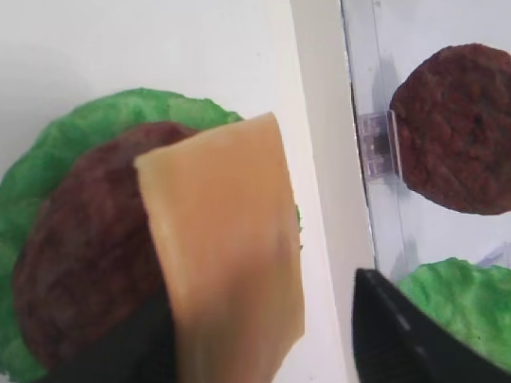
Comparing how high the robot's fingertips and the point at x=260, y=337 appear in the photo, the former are higher.
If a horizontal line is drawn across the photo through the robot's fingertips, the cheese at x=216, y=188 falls above it.
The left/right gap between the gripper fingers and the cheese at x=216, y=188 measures 0.6 in to the left.
